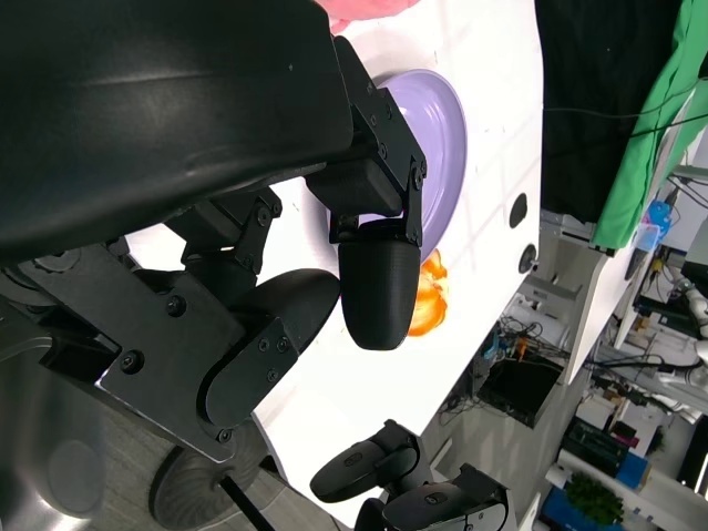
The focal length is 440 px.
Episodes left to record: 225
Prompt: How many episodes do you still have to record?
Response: There are 225 episodes left to record.

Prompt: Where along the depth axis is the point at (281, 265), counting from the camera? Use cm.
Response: 35.2

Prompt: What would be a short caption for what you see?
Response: Robot grippers over a white table

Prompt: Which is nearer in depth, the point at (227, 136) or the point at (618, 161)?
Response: point at (227, 136)

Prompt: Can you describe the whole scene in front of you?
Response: My black gripper fingers are in the foreground, over a white table with a purple dish and a shiny orange object on it. Another black gripper is at the bottom of the view. Behind the table is a cluttered room with cables, a green cloth and other equipment.

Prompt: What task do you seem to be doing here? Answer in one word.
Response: Manipulation

